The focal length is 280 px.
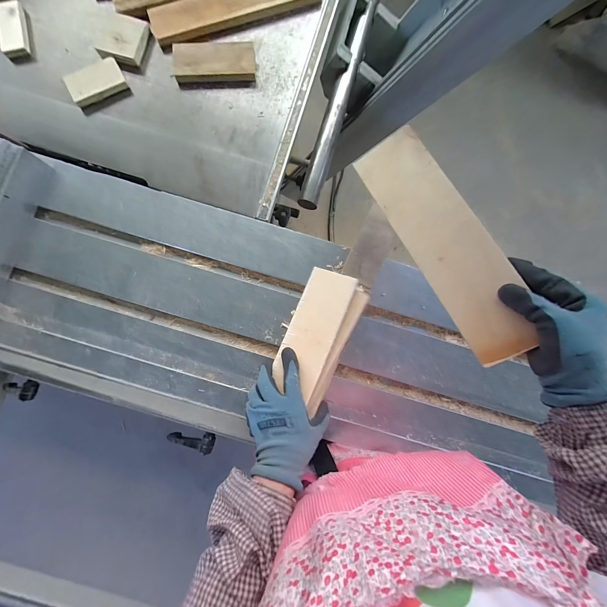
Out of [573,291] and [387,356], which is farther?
[387,356]

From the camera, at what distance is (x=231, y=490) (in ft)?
1.047

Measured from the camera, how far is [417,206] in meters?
0.338

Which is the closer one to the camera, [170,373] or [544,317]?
[544,317]

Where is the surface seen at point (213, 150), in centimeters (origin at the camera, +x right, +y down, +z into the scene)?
(-15.6, -26.5, 47.6)

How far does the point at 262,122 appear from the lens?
48.2cm

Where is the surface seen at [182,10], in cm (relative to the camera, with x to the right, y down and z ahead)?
(-21.2, -51.4, 48.2)

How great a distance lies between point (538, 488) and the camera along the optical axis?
43.4 centimetres

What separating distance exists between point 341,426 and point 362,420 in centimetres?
3.6

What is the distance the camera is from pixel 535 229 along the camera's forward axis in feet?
4.546

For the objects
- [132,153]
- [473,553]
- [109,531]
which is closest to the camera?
[473,553]

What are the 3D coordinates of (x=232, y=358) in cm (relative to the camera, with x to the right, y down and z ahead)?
(-11.6, 8.9, 45.1)

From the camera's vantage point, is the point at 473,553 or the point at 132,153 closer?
the point at 473,553

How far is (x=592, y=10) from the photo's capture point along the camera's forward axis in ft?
3.887

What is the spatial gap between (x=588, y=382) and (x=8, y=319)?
764 mm

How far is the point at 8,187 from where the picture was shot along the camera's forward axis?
0.414 m

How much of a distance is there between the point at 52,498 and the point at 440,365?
1.584 m

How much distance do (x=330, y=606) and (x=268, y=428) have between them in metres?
0.200

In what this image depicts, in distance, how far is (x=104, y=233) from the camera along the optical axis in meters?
0.476

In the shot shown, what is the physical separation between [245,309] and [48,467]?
133.2 centimetres

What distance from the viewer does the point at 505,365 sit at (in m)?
0.464

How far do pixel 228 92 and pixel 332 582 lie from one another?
2.135 ft

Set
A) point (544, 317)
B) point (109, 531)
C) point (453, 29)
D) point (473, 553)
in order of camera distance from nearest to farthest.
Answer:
point (473, 553), point (544, 317), point (453, 29), point (109, 531)
